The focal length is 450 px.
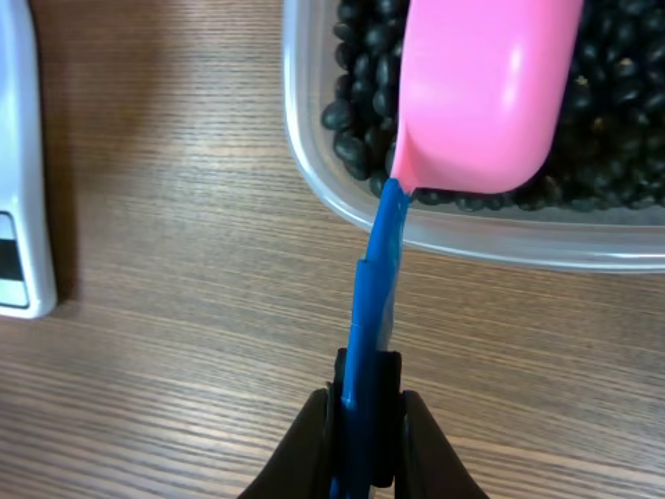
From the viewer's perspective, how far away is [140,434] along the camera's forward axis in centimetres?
27.2

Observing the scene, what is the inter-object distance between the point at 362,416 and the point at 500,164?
76 millimetres

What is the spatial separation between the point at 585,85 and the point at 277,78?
0.134m

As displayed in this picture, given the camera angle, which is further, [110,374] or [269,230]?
[110,374]

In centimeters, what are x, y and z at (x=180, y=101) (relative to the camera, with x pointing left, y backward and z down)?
(7.6, -23.4, -7.5)

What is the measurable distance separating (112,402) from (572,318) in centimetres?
25.8

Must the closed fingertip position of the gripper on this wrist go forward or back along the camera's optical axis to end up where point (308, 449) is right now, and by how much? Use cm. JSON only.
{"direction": "back", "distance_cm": 2.7}

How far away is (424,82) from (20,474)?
356 millimetres

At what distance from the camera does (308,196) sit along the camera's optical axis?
8.60 inches

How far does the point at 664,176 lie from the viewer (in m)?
0.140

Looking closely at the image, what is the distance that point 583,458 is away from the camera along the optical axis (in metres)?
0.191

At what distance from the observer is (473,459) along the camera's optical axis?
20.8cm

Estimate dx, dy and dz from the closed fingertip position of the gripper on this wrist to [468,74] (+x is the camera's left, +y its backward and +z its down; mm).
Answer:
(-27, -17, -79)

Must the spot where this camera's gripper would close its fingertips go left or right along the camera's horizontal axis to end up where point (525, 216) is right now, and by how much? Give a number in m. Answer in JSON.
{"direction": "right", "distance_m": 0.057}

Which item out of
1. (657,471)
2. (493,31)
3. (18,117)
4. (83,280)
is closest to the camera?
(493,31)

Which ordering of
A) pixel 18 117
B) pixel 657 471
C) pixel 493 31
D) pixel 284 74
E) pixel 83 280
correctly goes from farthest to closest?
pixel 83 280
pixel 18 117
pixel 657 471
pixel 284 74
pixel 493 31

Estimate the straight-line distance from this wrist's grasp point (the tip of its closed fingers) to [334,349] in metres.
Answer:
0.131

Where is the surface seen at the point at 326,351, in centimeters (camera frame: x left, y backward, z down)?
(0.3, -22.6, 5.1)

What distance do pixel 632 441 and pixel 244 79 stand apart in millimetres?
242

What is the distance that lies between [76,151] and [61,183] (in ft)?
0.071

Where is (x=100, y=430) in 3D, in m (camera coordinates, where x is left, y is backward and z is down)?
(0.140, -0.282, 0.110)

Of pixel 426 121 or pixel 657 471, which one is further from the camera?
pixel 657 471

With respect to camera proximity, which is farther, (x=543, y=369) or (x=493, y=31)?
(x=543, y=369)

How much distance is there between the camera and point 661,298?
17.3cm

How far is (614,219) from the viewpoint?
145mm

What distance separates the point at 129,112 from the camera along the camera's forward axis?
245 millimetres

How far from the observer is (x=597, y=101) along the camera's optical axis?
0.473 ft
